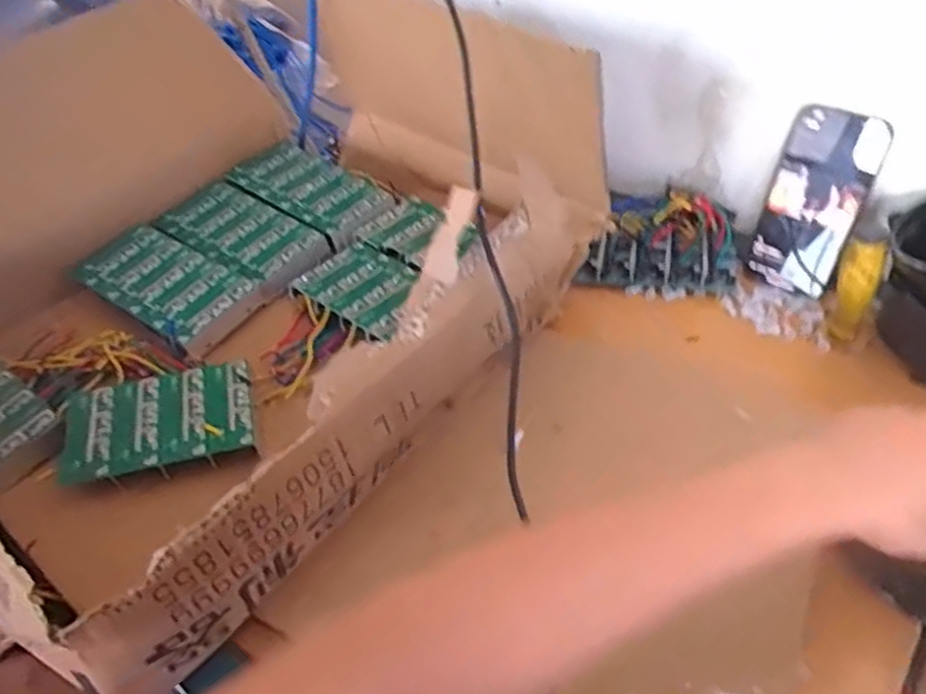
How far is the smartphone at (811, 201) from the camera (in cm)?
65.3
